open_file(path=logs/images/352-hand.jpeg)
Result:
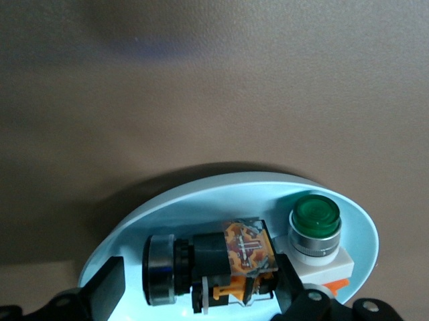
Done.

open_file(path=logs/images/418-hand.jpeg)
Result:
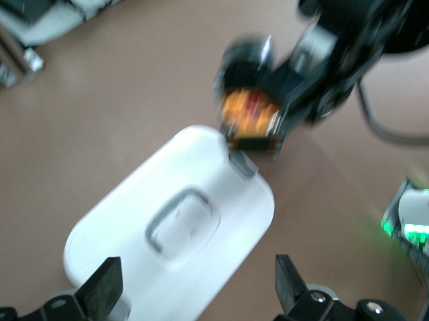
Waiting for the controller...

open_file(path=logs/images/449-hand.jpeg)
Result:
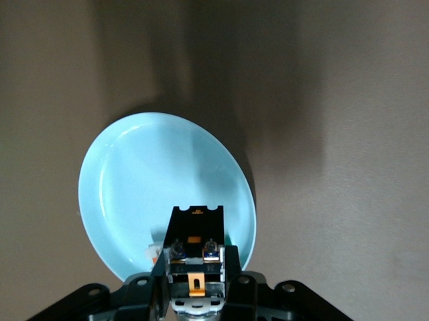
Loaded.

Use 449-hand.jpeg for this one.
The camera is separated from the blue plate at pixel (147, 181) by 251 millimetres.
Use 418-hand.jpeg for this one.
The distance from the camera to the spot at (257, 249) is 634 millimetres.
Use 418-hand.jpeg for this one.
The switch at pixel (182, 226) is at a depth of 439 millimetres.
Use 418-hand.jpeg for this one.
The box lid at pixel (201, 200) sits 457 millimetres from the camera.
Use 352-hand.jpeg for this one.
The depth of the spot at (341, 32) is 99 millimetres.
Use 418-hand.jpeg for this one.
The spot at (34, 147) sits 525 millimetres from the camera.
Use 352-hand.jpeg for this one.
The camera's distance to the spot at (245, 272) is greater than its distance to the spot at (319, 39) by 25 millimetres.
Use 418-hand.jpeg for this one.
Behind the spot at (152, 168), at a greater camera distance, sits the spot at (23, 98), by 96 millimetres.
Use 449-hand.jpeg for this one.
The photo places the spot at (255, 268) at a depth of 237 millimetres.
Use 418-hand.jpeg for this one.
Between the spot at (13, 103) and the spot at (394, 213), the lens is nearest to the spot at (13, 103).
